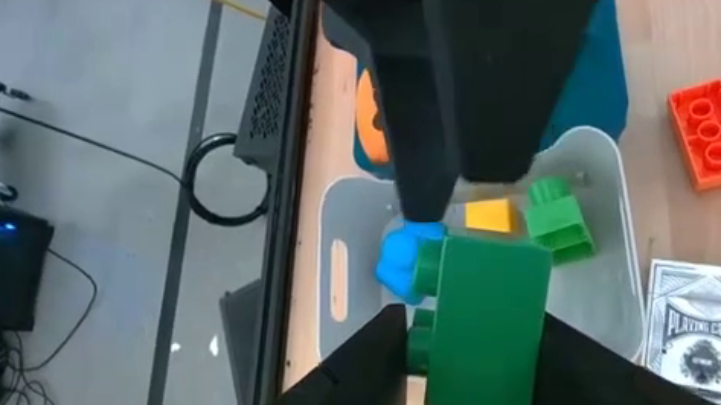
**Question:** Where along the depth axis is the pale grey rectangular bin at pixel 607,283, counting from the camera?
[A] 0.092 m
[B] 0.308 m
[C] 0.565 m
[D] 0.168 m
**Answer:** [B] 0.308 m

**Question:** Where along the depth axis is the yellow brick at pixel 490,216, counting from the camera?
[A] 0.673 m
[B] 0.331 m
**Answer:** [B] 0.331 m

**Question:** Where along the depth axis is the green studded plastic brick at pixel 485,328, counting from the camera?
[A] 0.153 m
[B] 0.286 m
[C] 0.533 m
[D] 0.082 m
**Answer:** [D] 0.082 m

**Question:** Where along the depth axis is pixel 653,35, counting from the camera?
[A] 0.719 m
[B] 0.344 m
**Answer:** [B] 0.344 m

